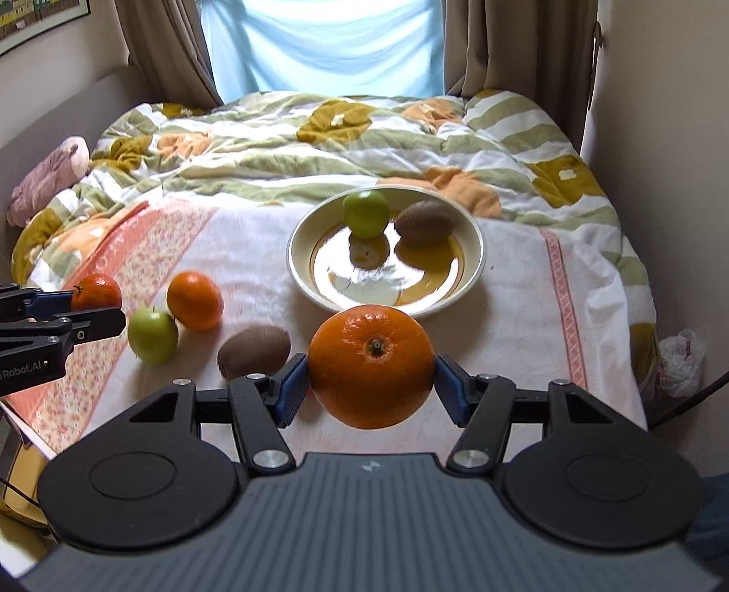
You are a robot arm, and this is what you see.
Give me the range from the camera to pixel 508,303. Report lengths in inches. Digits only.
12.5
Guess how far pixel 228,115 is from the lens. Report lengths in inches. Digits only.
48.3
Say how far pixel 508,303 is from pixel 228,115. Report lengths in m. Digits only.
1.369
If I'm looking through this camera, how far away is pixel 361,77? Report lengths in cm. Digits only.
136.9
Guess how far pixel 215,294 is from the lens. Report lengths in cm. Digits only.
30.3
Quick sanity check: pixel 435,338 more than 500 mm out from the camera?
no
